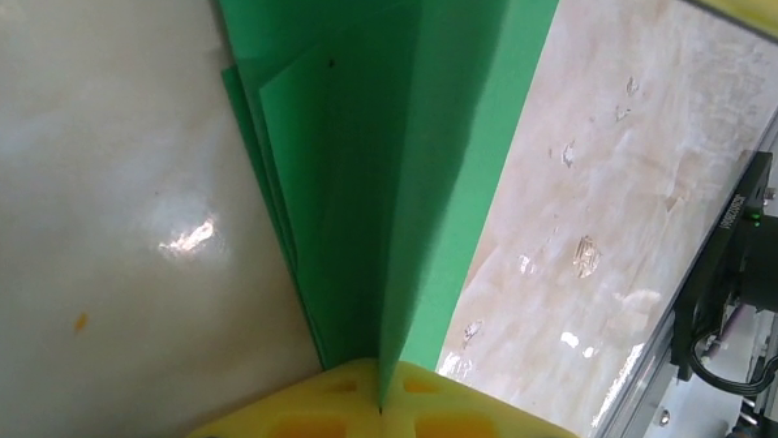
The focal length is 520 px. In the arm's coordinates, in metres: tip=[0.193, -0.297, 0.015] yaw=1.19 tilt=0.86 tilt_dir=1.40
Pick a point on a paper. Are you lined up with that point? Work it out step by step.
Paper: pixel (357, 51)
Spot straight below the gripper: (371, 381)
Offset right in the image ≈ -0.004 m
Offset up in the image ≈ 0.059 m
Image right, in the arm's axes = (cos(yaw), sin(yaw)) = (cos(1.19), sin(1.19)) = (0.372, 0.928)
Image up, in the arm's axes = (-sin(yaw), cos(yaw)) = (-0.928, 0.372)
Move = offset right * image right + offset up * image up = -0.004 * (0.372, 0.928) + 0.059 * (-0.928, 0.372) = (-0.056, 0.018) m
New position = tip + move = (0.193, -0.297) + (-0.056, 0.018) = (0.137, -0.279) m
Length of the move = sqrt((-0.056)^2 + 0.018^2) = 0.059 m
Lined up (within 0.02 m)? 0.059 >= 0.02, so no
